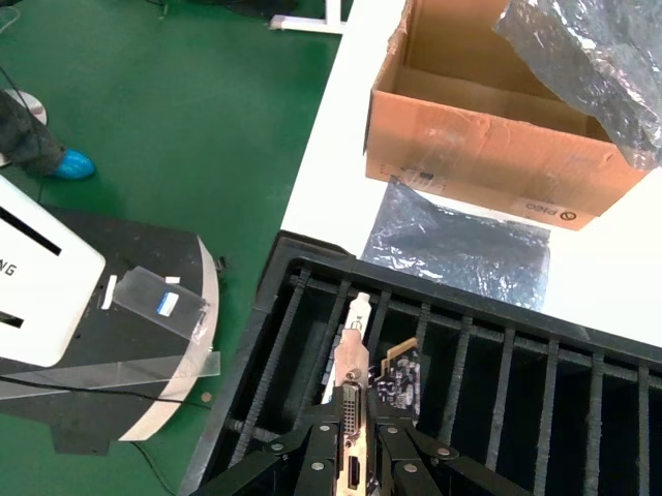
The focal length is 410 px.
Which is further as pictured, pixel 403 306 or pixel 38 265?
pixel 38 265

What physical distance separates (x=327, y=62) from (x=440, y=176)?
1351mm

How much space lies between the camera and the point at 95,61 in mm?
1683

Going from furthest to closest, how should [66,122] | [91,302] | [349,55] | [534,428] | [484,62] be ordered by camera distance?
[66,122]
[91,302]
[349,55]
[484,62]
[534,428]

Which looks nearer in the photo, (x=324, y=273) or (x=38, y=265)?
(x=324, y=273)

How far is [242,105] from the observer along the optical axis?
158.8 cm

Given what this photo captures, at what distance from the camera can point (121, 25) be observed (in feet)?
5.816

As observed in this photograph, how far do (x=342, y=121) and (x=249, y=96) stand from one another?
111.5cm

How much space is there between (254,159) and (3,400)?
99.7cm

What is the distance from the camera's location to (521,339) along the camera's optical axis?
1.234 feet

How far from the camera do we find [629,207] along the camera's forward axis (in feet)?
1.882

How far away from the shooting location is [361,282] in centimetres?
37.1

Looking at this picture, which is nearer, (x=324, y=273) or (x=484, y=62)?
(x=324, y=273)

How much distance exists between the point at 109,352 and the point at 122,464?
351mm

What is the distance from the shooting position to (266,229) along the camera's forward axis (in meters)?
1.366

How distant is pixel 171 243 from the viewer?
1.040 metres

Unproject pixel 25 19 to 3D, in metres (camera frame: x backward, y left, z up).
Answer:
(-1.782, 1.366, 1.030)

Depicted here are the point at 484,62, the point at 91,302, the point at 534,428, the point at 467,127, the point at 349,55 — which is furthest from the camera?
the point at 91,302

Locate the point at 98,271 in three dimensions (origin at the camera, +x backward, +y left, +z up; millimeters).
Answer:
(-978, 570, -50)

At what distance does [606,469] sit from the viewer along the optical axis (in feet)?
1.157

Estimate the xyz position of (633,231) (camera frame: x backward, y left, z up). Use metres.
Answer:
(-0.558, -0.418, 0.026)

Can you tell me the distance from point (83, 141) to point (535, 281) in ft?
5.332

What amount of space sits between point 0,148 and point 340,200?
1227 mm
